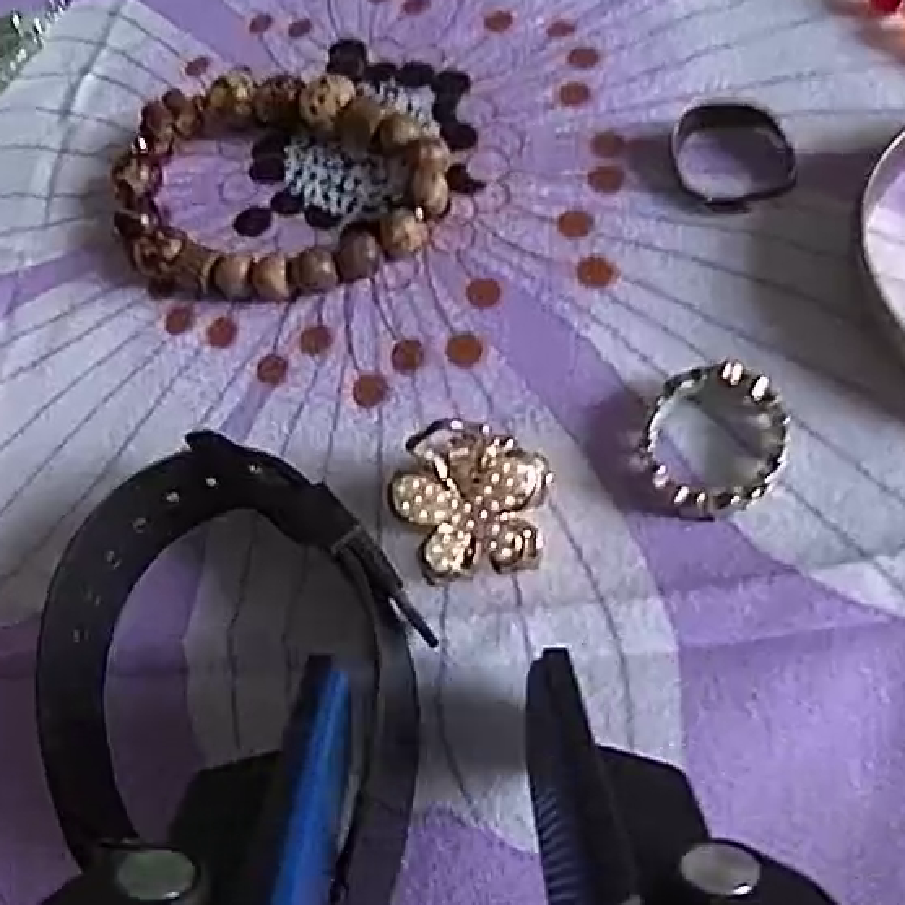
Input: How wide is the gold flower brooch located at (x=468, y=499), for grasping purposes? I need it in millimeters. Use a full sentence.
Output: The gold flower brooch located at (x=468, y=499) has a width of 21 millimeters.
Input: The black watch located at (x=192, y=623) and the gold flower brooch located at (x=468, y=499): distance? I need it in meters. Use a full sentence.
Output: Measured in 3D, the distance from the black watch located at (x=192, y=623) to the gold flower brooch located at (x=468, y=499) is 0.052 meters.
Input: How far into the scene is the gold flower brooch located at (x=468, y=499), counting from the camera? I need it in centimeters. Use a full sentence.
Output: The camera sees the gold flower brooch located at (x=468, y=499) at a depth of 13.5 centimeters.
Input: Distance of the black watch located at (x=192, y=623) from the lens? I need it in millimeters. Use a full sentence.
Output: Along the camera's viewing axis, the black watch located at (x=192, y=623) is 154 millimeters out.
